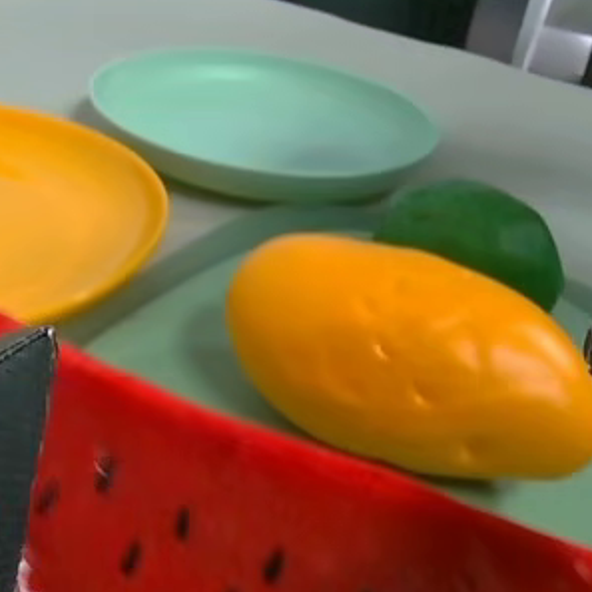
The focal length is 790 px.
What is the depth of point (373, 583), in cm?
11.0
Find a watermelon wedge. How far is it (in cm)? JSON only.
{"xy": [242, 591], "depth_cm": 12.0}
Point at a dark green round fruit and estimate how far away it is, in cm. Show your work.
Pixel: (467, 222)
Opposite edges: (394, 197), (560, 265)
Span in pixels = sqrt((560 - 394)^2 + (265 - 197)^2) = 179 px
Real span: about 6.5 cm
Distance from the camera = focal length * real span / span in pixels = 790 * 6.5 / 179 = 28.7 cm
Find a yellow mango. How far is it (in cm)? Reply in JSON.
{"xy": [405, 359], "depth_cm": 21.1}
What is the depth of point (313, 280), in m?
0.23
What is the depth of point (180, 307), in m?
0.29
